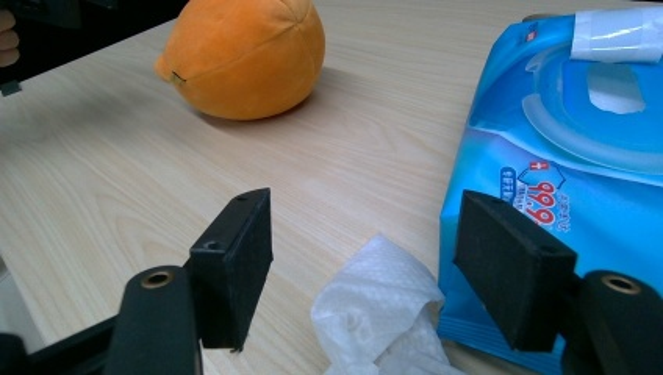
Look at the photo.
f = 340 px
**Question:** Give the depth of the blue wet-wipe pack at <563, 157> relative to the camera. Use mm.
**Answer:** Approximately 136 mm

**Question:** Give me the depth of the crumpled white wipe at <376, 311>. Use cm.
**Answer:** Approximately 13.8 cm

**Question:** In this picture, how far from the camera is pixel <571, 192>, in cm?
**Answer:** Approximately 12.4 cm

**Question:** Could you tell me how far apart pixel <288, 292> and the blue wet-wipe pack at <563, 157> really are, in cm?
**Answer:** Approximately 14.4 cm

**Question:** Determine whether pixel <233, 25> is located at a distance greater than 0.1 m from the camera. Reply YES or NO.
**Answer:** YES

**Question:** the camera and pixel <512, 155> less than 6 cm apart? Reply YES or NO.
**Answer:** NO

